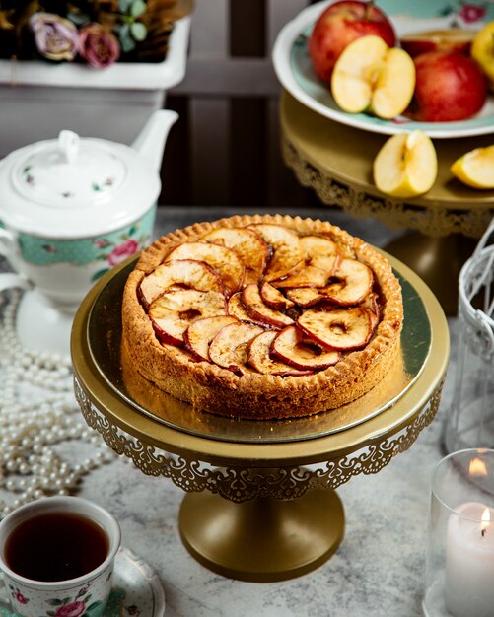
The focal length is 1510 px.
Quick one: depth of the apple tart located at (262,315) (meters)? approximately 1.20 metres
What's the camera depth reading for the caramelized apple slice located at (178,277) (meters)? approximately 1.24 metres
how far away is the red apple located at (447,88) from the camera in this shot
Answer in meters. approximately 1.48 metres
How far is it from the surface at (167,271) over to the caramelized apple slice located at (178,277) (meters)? approximately 0.01 metres
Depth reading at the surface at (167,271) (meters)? approximately 1.24 metres
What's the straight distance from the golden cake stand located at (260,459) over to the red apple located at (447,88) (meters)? approximately 0.52 metres
